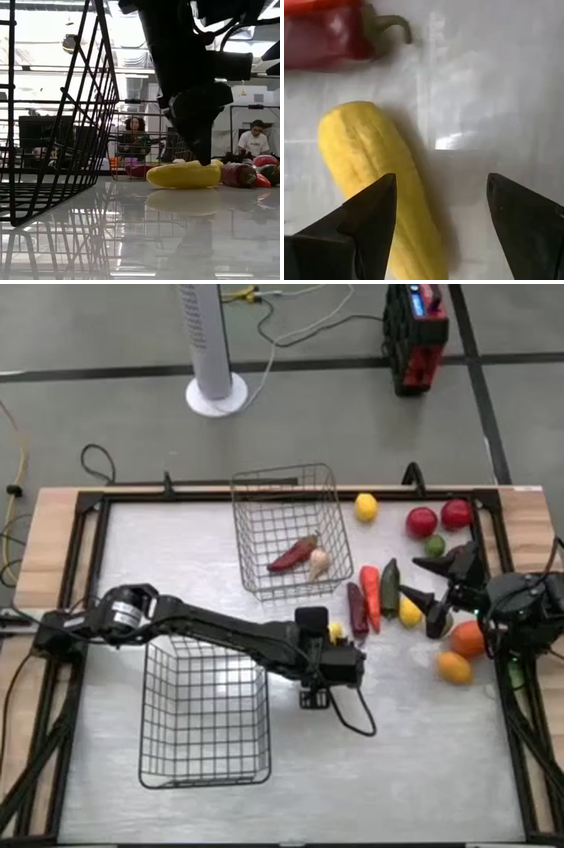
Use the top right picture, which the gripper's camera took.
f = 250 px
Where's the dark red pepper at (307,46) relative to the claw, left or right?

left

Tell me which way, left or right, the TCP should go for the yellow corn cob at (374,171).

left

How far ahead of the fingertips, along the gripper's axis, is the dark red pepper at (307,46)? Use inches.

2.0

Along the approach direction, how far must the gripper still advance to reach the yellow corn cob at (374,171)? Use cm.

2.1

